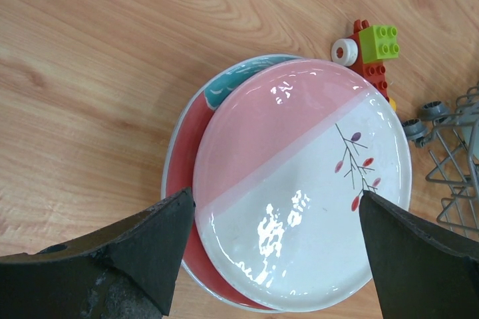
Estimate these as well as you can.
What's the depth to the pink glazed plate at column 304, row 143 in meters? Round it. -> Around 0.24 m
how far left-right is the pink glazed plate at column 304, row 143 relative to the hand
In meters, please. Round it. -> Right by 0.02 m
